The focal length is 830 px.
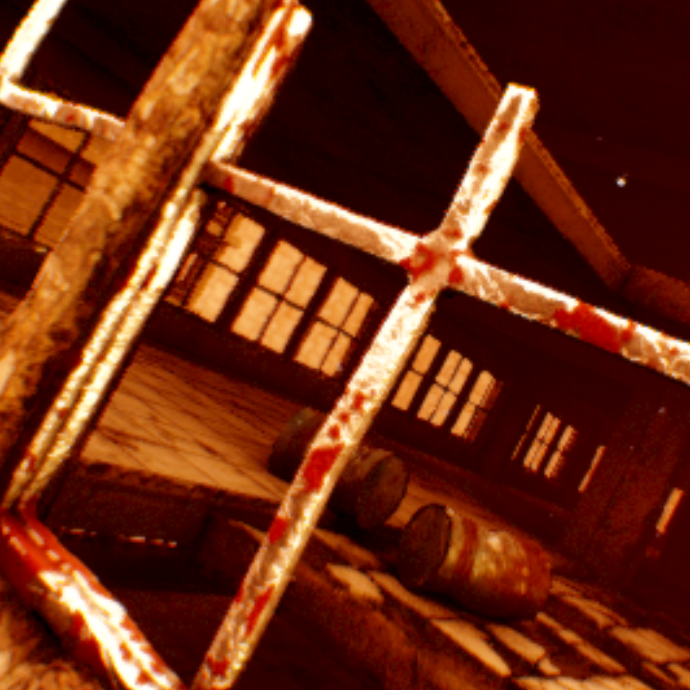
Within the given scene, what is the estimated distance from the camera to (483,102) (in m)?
5.22

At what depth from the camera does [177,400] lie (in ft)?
23.4

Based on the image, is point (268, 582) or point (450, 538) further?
point (450, 538)

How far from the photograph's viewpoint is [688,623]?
9.77m

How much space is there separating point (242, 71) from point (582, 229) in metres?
5.65

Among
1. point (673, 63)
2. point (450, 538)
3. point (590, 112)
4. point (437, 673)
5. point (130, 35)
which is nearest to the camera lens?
point (437, 673)

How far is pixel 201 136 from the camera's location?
160 centimetres

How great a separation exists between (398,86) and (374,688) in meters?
9.29

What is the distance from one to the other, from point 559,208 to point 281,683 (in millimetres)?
7201

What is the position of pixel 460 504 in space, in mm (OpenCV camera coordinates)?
(1452, 1909, 10008)

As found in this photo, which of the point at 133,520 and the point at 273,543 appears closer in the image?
the point at 273,543

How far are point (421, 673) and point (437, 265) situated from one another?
3600 millimetres

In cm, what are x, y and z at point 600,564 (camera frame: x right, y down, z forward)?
(331, 279, 1037)

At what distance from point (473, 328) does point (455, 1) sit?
20.3 feet

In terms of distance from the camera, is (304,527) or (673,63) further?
(673,63)

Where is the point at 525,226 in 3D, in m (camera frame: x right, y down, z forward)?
(1.58, -1.02, 6.94)

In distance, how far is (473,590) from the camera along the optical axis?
5.07 metres

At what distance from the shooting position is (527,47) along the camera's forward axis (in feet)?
34.8

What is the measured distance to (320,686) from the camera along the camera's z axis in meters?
11.1

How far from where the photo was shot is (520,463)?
18.8 m

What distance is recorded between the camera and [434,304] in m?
1.24

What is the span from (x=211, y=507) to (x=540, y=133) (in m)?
9.84

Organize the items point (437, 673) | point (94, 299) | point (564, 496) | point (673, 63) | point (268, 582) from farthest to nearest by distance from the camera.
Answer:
point (564, 496)
point (673, 63)
point (437, 673)
point (94, 299)
point (268, 582)
